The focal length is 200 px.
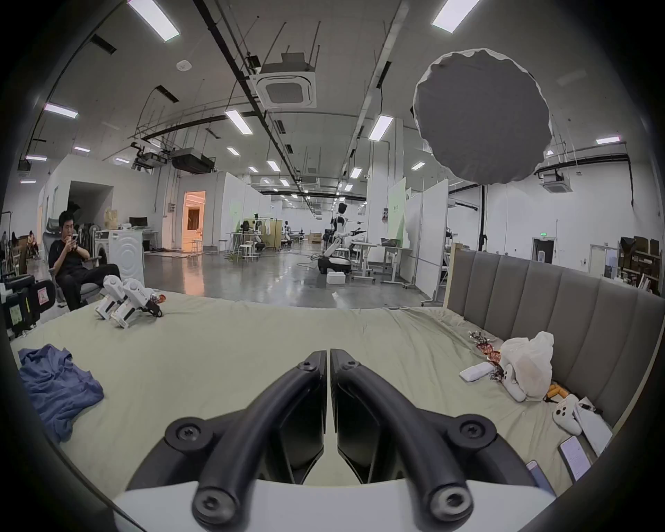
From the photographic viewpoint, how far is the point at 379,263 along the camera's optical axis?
5.31 m

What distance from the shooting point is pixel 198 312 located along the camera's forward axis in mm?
730

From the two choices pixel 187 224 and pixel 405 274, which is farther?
pixel 187 224

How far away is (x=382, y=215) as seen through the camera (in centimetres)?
563.4

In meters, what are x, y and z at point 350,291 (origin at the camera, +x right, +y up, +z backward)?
(0.282, -0.394, -3.057)

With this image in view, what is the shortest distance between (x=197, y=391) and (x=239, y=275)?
3678 mm

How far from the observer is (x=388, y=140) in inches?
210.86

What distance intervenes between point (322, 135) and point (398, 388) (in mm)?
7457

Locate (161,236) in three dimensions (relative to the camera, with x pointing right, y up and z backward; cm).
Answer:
(-599.3, 105.1, -516.1)

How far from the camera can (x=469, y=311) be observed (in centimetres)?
79.9

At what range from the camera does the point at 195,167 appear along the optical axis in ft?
16.94

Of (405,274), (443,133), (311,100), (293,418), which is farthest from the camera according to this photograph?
(405,274)

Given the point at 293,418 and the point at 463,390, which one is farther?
the point at 463,390

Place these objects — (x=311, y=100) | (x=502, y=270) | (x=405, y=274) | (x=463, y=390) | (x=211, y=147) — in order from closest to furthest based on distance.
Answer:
(x=463, y=390) < (x=502, y=270) < (x=311, y=100) < (x=405, y=274) < (x=211, y=147)

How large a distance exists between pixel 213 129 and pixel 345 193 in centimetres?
552.0

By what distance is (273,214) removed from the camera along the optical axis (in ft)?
23.02

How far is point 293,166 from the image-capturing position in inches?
290.48

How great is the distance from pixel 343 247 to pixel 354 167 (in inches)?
138.55

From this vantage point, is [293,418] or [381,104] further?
[381,104]

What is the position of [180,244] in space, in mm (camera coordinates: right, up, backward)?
(-5475, 818, -5722)

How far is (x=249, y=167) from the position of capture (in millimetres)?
6820

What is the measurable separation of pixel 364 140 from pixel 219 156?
5339mm

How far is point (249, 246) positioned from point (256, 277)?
193.0 cm
